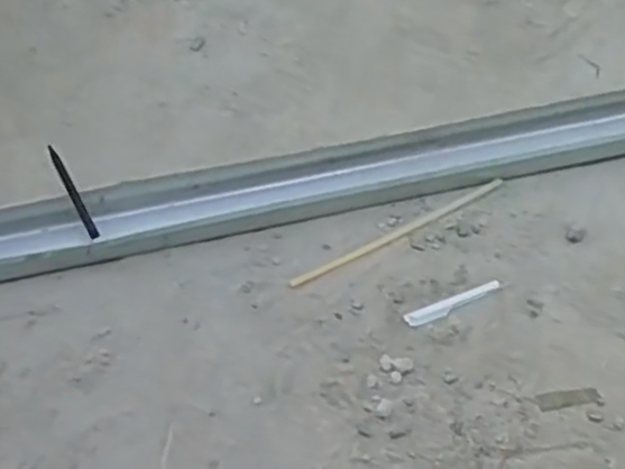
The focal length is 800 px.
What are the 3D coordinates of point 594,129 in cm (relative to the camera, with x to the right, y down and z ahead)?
(32.5, -12.1, 91.8)

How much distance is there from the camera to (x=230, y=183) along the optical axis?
89.5 centimetres

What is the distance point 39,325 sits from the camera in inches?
31.14

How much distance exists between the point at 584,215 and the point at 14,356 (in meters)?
0.597

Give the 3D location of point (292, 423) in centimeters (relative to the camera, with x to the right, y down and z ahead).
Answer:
(-1.8, 16.9, 71.7)

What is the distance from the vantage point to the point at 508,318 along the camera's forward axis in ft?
2.570

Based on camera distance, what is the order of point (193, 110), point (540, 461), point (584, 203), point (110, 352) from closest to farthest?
point (540, 461) < point (110, 352) < point (584, 203) < point (193, 110)

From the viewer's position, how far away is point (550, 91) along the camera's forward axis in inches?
38.48

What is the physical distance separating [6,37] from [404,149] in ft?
1.785

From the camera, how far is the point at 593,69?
3.289 ft

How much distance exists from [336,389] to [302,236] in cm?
18.9

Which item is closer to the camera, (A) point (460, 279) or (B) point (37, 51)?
(A) point (460, 279)

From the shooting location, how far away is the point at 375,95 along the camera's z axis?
3.186 feet

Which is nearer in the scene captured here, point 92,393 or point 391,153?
point 92,393

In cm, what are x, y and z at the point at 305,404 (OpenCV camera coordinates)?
(-0.6, 15.5, 72.9)

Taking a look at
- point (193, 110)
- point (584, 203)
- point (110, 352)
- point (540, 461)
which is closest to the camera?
point (540, 461)

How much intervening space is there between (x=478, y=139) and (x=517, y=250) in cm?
15.1

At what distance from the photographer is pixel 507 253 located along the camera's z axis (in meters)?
0.831

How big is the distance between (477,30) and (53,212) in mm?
586

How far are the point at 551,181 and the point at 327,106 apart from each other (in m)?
0.276

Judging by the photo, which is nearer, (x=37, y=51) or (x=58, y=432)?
(x=58, y=432)

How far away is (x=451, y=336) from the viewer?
0.770 metres

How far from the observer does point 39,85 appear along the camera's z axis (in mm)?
964
